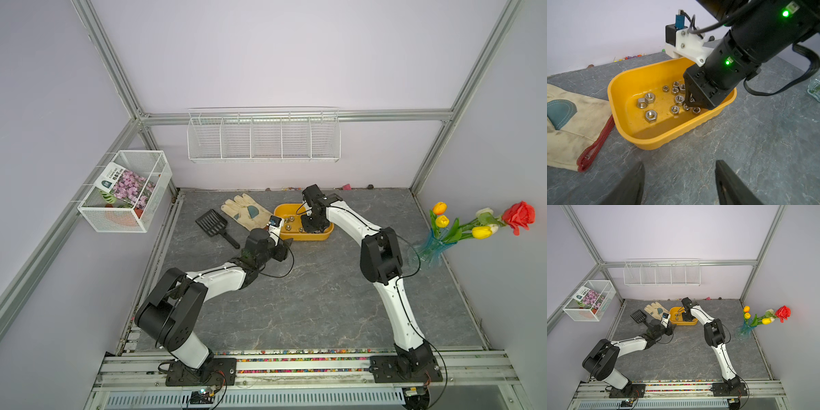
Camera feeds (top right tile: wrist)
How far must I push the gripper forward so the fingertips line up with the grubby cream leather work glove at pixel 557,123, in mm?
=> 116
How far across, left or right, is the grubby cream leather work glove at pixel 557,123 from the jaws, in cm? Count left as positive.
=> 23.3
